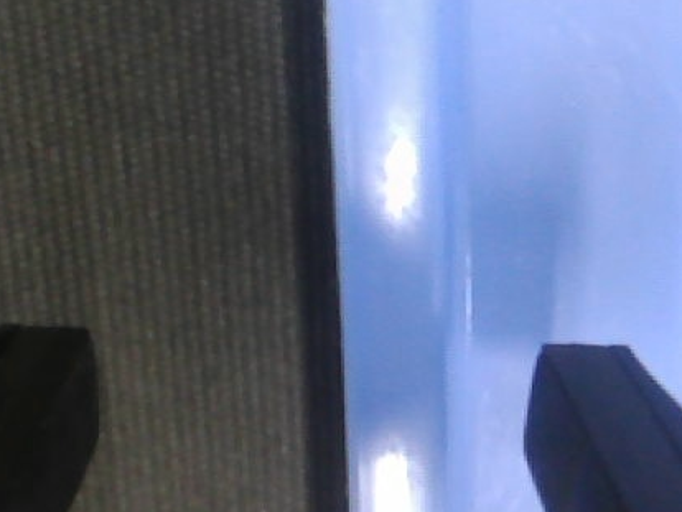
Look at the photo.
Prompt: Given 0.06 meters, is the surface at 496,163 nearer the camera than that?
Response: No.

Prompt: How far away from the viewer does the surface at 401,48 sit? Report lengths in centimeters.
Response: Depth: 14.3 centimeters.

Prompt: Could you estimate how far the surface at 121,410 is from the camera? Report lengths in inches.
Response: Around 6.6 inches.

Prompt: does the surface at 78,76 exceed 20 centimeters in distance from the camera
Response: No.

